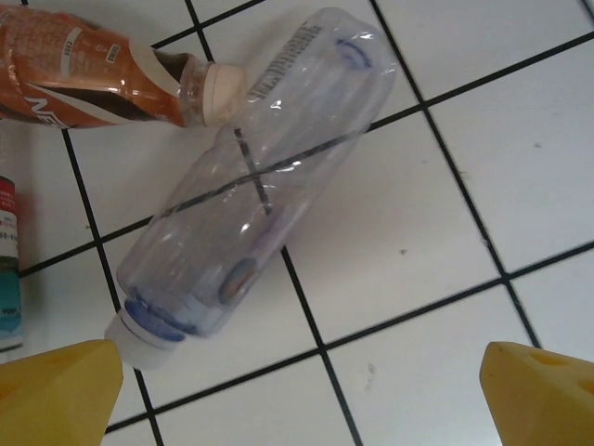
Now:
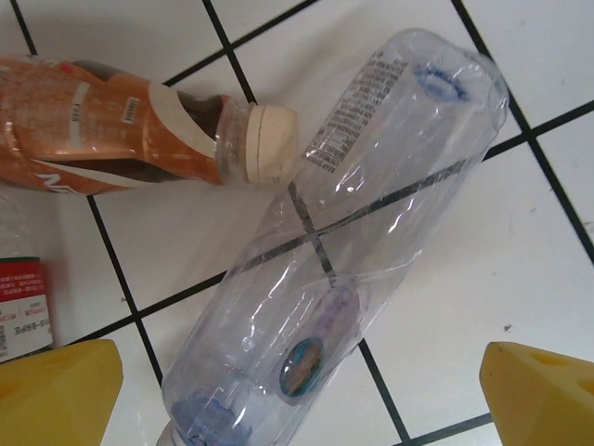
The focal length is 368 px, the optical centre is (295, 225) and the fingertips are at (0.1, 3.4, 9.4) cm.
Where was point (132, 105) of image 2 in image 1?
[114, 49]
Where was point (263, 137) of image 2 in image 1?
[217, 86]
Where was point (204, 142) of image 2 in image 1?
[171, 85]
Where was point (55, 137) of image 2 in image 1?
[48, 65]
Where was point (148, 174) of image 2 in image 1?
[124, 109]
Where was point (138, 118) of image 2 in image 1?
[119, 61]
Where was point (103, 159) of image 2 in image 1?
[87, 89]
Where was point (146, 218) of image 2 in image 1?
[116, 158]
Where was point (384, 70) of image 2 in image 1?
[306, 32]
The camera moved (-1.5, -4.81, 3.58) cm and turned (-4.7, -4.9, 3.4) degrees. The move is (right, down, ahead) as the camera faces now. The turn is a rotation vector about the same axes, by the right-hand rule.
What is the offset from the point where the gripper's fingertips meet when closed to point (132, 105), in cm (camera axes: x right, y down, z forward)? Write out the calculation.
In image 1: (114, 49)
Lens distortion: small
Without the rotation = (114, 49) rotated by (4.7, 4.9, -3.4) degrees = (134, 29)
Shift in y = 29 - 105 = -76 px
Pixels from centre = 29 - 225 = -196 px
Depth = (focal length * move down - pixels from centre * move ahead) / shift = (368 * (-4.81) - (-196) * 3.58) / (-76) = (-1770.08 - (-701.68)) / (-76) = -1068.4 / (-76) = 14.1 cm
Right of the camera = (x - centre x) * depth / focal length = (132 - 295) * 14.1 / 368 = -6.2 cm
Down from the camera = (y - centre y) * depth / focal length = (105 - 225) * 14.1 / 368 = -4.6 cm
From the fingertips = (right, down, depth) - fingertips = (-6.2, -4.6, 14.1) - (0.1, 3.4, 9.4) = (-6.3, -8.0, 4.7) cm
Would closing now pinch that exact spot? no
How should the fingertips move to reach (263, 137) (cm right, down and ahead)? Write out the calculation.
In image 1: (217, 86)
Lens distortion: small
Without the rotation = (217, 86) rotated by (4.7, 4.9, -3.4) degrees = (238, 57)
Shift in y = 57 - 137 = -80 px
Pixels from centre = 57 - 225 = -168 px
Depth = (focal length * move down - pixels from centre * move ahead) / shift = (368 * (-4.81) - (-168) * 3.58) / (-80) = (-1770.08 - (-601.44)) / (-80) = -1168.64 / (-80) = 14.6 cm
Right of the camera = (x - centre x) * depth / focal length = (263 - 295) * 14.6 / 368 = -1.3 cm
Down from the camera = (y - centre y) * depth / focal length = (137 - 225) * 14.6 / 368 = -3.5 cm
From the fingertips = (right, down, depth) - fingertips = (-1.3, -3.5, 14.6) - (0.1, 3.4, 9.4) = (-1.4, -6.9, 5.2) cm
Would closing now pinch that exact spot? no
